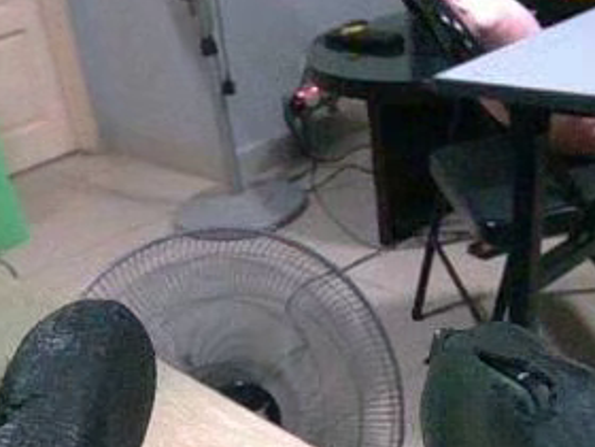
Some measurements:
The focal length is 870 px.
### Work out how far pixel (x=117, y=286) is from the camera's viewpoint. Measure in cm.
93

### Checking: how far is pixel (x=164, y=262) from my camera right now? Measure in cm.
96

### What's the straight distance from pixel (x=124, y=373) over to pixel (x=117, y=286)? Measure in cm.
86

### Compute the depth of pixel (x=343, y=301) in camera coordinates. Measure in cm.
103

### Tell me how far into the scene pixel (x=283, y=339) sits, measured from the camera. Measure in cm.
100

